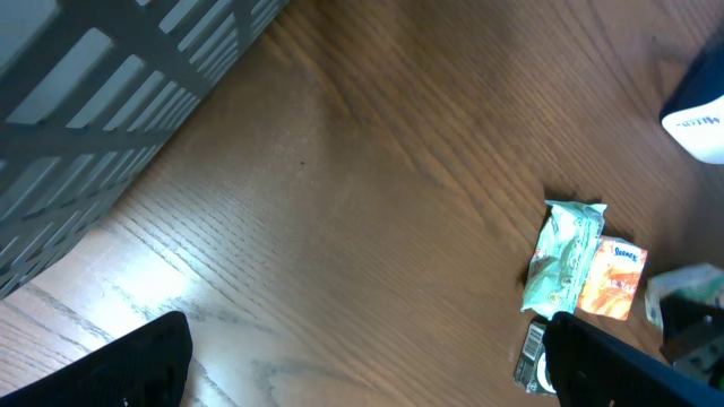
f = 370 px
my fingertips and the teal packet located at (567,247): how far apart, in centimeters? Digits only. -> 30.0
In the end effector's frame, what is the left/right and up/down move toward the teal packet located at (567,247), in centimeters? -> 18.4 right and 10.8 down
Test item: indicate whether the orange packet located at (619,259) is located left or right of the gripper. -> right
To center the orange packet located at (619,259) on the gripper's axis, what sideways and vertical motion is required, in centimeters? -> 24.4 right and 12.9 down
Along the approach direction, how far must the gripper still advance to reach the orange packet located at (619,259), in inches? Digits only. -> 8.6
